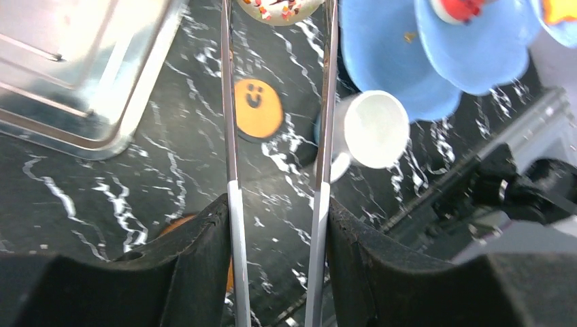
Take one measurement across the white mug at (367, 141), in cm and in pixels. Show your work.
True size ≈ 8.8 cm
Endpoints: (355, 95), (374, 168)
Size in pixels = √((374 - 355)² + (168 - 95)²) = 75 px
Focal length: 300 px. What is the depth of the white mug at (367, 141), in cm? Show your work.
Depth = focal length · true size / size in pixels = 300 · 8.8 / 75 = 35.2 cm
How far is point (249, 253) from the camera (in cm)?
38.7
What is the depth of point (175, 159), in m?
0.348
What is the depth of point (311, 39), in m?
0.397
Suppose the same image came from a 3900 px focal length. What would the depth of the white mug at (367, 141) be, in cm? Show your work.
Depth = focal length · true size / size in pixels = 3900 · 8.8 / 75 = 457.6 cm
